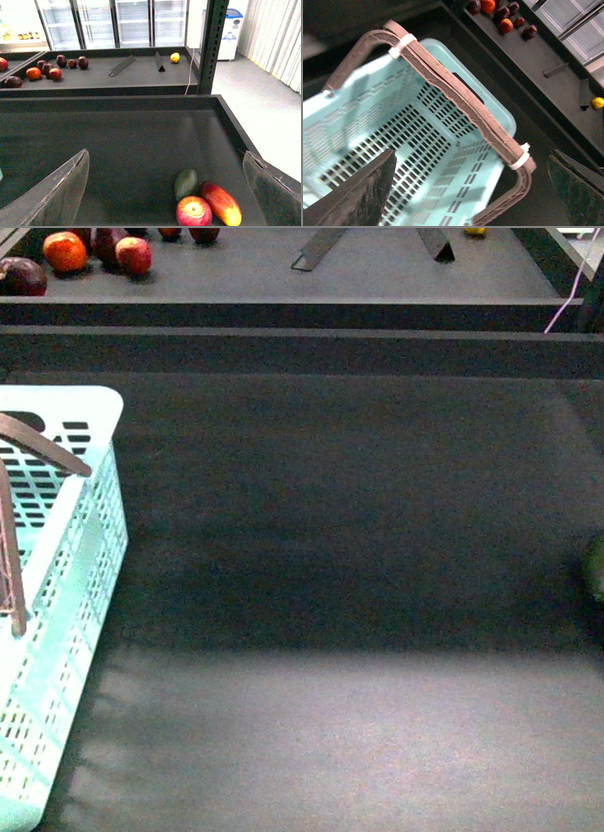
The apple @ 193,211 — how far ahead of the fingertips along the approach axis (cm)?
17.5 centimeters
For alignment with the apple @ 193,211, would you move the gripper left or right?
right
